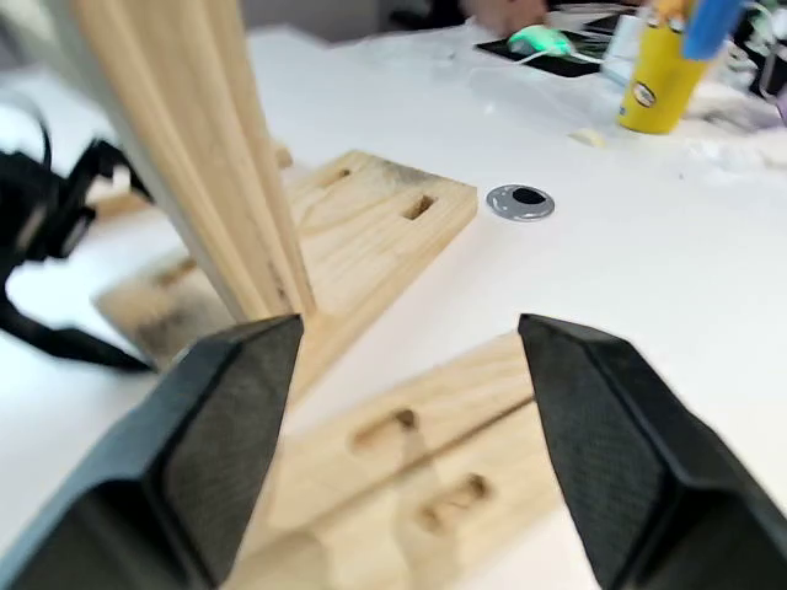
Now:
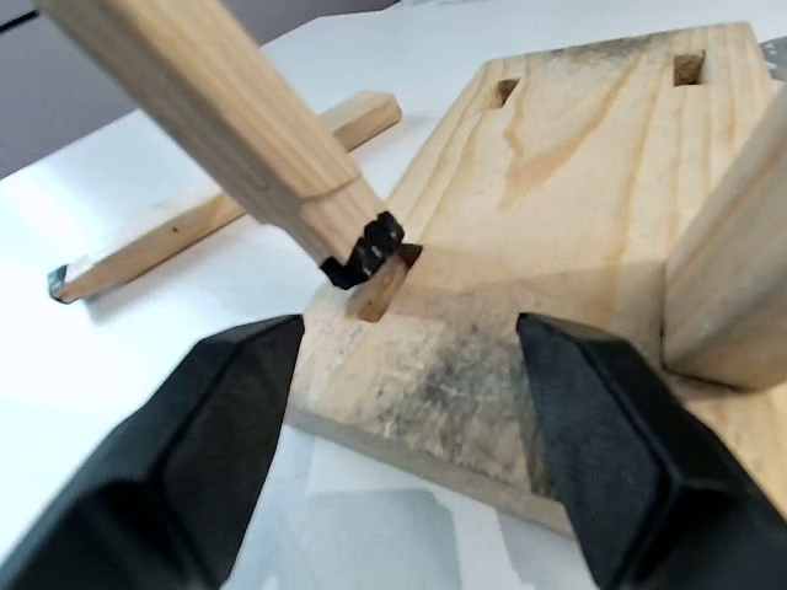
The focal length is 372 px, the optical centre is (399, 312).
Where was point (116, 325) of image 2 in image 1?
[25, 284]
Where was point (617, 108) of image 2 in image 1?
[365, 213]
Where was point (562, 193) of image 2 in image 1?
[310, 254]
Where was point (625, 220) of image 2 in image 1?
[326, 274]
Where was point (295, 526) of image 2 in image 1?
[121, 397]
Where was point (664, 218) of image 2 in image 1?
[342, 276]
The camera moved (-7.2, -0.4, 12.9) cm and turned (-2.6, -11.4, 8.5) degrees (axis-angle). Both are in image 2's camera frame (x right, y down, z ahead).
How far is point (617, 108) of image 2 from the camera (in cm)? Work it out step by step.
In image 1: (365, 213)
Lens distortion: small
Without the rotation = (365, 213) rotated by (2.6, 11.4, -8.5) degrees = (423, 196)
Shift in x = 423 - 617 = -194 px
Pixels from centre = 423 - 399 = 24 px
Depth = (focal length · move right - pixels from centre · move ahead) / shift = (372 · (-7.2) - 24 · 12.9) / (-194) = (-2678.4 - 309.6) / (-194) = -2988 / (-194) = 15.4 cm
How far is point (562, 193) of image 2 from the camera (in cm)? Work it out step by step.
In image 1: (310, 254)
Lens distortion: small
Without the rotation = (310, 254) rotated by (2.6, 11.4, -8.5) degrees = (376, 247)
Shift in x = 376 - 562 = -186 px
Pixels from centre = 376 - 399 = -23 px
Depth = (focal length · move right - pixels from centre · move ahead) / shift = (372 · (-7.2) - (-23) · 12.9) / (-186) = (-2678.4 - (-296.7)) / (-186) = -2381.7 / (-186) = 12.8 cm
